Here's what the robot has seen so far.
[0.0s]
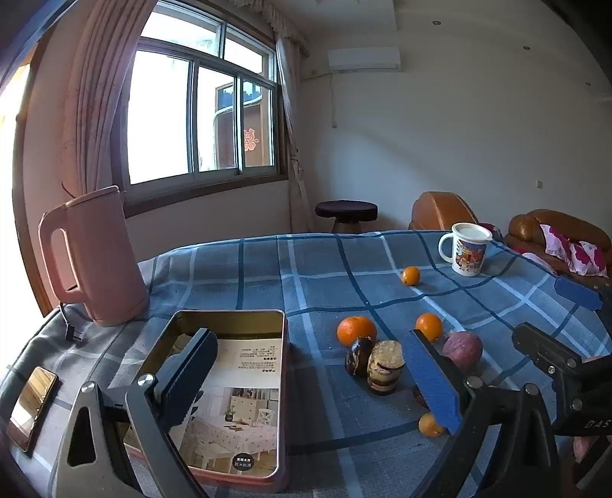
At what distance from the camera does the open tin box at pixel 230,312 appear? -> around 10.9 in
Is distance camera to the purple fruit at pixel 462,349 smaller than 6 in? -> no
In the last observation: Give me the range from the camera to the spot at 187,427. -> around 6.4 in
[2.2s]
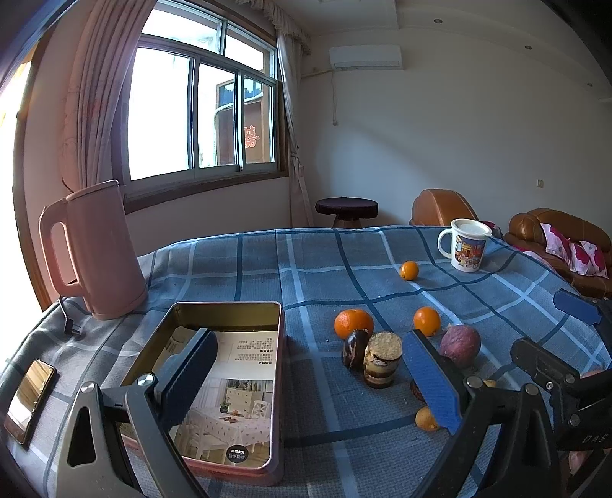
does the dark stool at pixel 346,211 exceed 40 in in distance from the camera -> yes
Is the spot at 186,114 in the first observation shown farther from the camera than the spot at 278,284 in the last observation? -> yes
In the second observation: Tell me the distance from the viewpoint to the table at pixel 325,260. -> around 18.1 in
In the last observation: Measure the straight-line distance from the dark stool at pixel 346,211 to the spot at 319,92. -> around 59.0 in
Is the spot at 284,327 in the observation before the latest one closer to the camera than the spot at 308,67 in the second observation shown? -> yes
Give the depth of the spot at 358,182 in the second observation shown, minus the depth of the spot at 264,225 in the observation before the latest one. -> 14.3 in
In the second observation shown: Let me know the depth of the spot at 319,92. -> around 85.7 in
